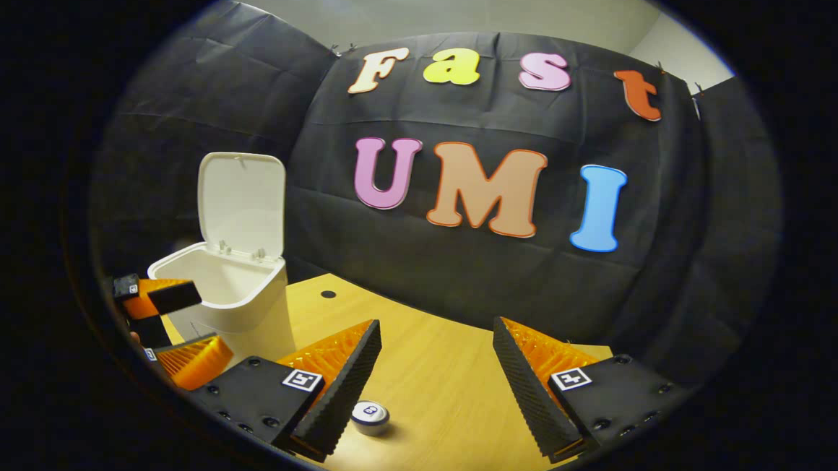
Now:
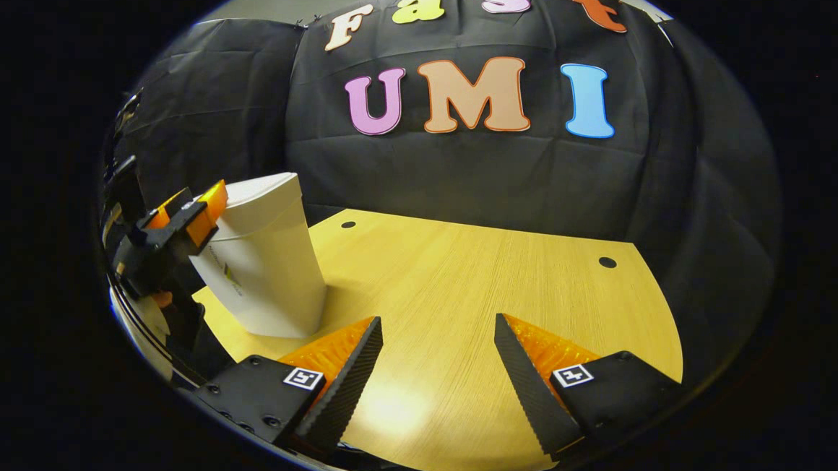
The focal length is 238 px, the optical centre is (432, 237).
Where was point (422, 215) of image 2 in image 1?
[404, 302]
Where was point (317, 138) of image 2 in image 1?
[316, 191]
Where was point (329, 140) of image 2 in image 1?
[328, 198]
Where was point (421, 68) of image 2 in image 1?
[438, 148]
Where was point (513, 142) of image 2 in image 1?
[514, 247]
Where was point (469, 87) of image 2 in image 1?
[483, 181]
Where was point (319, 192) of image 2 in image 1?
[306, 247]
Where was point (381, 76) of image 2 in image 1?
[395, 143]
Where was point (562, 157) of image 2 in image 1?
[558, 269]
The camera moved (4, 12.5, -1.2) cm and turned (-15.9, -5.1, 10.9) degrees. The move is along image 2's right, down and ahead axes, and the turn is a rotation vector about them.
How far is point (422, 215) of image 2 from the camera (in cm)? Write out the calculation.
Match in image 1: (404, 302)
Lens distortion: too large to triangulate
Depth ~ 86.2 cm
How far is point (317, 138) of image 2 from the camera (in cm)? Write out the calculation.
Match in image 1: (316, 191)
Lens distortion: too large to triangulate
Depth ~ 90.9 cm
